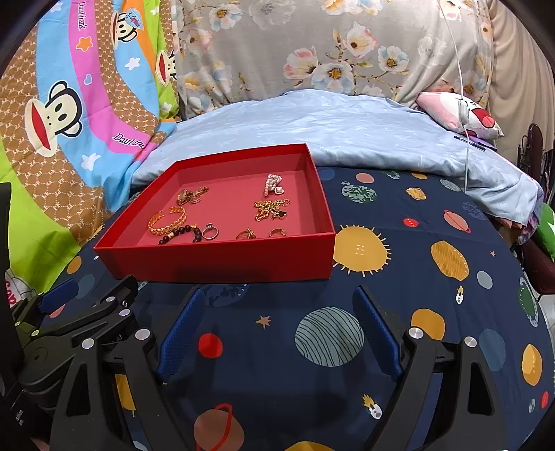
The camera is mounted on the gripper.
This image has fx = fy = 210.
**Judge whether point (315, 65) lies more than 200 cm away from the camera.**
No.

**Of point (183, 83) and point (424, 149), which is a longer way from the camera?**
Point (183, 83).

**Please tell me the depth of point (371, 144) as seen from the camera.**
37.3 cm.

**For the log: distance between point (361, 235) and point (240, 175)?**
23.9 cm.

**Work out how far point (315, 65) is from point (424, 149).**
79.8 cm.

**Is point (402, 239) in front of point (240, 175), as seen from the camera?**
Yes.

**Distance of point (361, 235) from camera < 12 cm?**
No.

